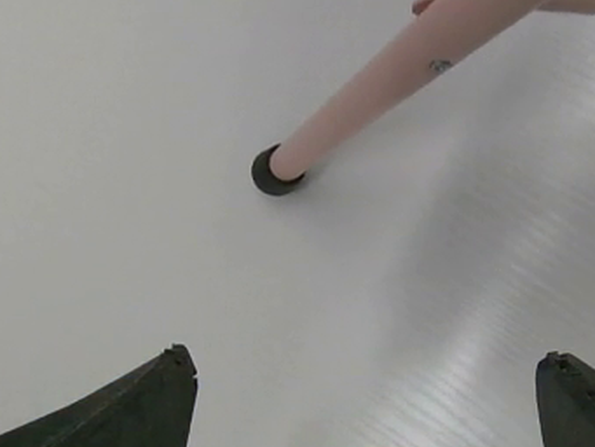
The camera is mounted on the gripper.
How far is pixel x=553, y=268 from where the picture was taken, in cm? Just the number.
25.6
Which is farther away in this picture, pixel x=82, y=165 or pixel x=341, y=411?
pixel x=82, y=165
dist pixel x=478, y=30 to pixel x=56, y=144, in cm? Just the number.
25.5
